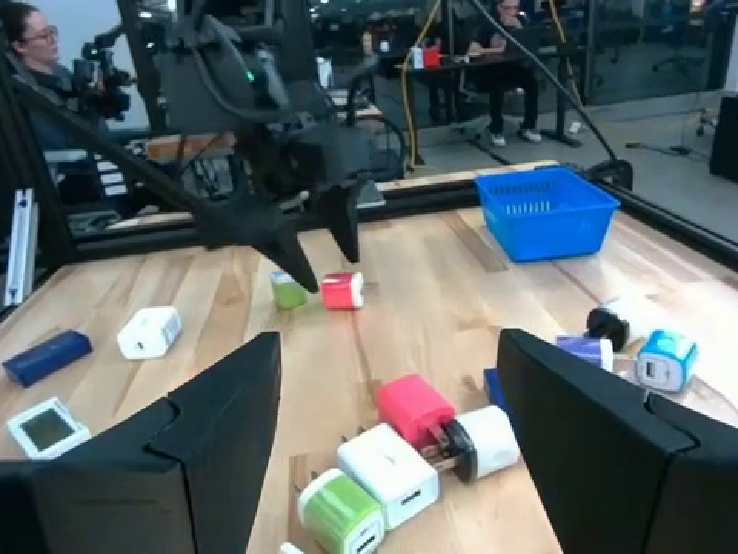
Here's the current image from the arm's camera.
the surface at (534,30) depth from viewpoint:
421.5 cm.
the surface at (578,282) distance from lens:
47.8 cm.
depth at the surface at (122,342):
42.6 cm.
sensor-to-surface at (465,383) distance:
36.2 cm.
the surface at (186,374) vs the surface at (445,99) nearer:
The surface at (186,374).
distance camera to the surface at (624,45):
458.5 cm.
